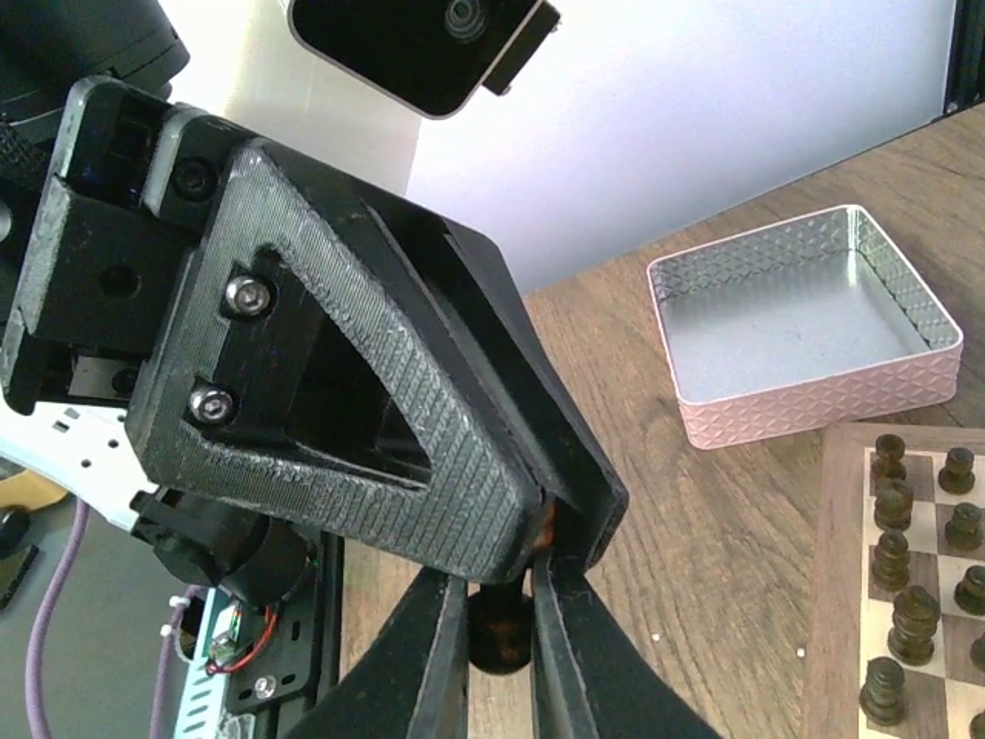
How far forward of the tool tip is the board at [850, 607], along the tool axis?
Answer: 0.154 metres
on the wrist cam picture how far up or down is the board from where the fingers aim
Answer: 0.167 metres down
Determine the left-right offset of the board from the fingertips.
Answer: 0.181 metres right
